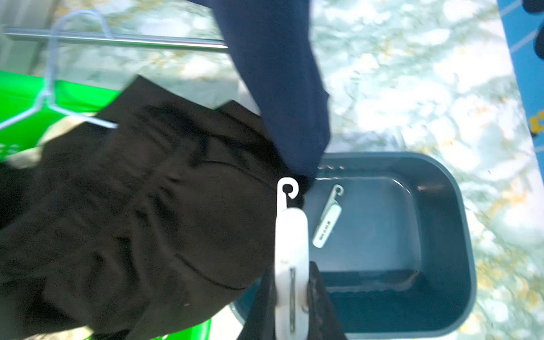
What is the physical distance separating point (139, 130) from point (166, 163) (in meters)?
0.03

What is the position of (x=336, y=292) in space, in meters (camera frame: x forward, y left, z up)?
(0.239, -0.068, -0.148)

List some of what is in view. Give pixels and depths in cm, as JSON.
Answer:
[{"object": "dark bin", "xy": [442, 235], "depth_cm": 21.9}, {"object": "white clothespin", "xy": [290, 244], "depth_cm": 7.8}]

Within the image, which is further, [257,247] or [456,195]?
[456,195]

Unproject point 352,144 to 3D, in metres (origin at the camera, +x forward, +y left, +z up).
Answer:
(0.281, -0.103, 0.031)

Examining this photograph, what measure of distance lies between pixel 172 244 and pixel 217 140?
7.5cm

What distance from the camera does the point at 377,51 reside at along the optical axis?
30.9 cm

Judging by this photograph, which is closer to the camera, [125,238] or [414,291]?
[125,238]

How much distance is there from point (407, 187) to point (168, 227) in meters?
0.28

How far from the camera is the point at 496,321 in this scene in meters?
0.23

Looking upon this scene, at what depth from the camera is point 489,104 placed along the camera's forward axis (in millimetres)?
289

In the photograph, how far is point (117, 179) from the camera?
13.8cm

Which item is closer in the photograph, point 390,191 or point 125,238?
point 125,238

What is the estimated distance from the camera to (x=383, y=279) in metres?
0.24

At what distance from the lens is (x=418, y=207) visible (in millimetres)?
254

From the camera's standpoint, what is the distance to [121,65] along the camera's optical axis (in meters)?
0.32

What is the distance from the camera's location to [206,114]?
0.533 ft

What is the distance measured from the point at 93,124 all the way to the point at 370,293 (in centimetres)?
33.4
